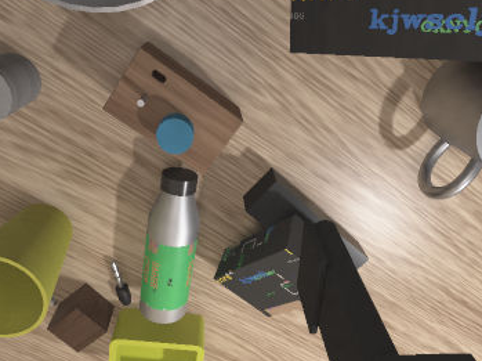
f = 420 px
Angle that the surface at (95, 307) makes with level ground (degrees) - 90 degrees
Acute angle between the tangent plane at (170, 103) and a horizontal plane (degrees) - 0 degrees
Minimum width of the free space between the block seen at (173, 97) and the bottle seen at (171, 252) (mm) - 11 millimetres
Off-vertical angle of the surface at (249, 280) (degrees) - 59 degrees
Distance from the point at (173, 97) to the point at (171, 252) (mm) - 129 millimetres
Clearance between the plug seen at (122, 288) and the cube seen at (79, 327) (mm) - 13 millimetres
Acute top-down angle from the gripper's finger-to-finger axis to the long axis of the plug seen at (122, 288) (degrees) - 79 degrees
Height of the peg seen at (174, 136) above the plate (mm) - 16 millimetres
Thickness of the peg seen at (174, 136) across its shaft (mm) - 26 millimetres
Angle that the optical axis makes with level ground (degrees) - 67 degrees
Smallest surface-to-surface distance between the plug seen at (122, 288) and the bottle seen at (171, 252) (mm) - 14 millimetres
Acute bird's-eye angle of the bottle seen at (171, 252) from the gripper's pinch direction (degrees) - 81 degrees
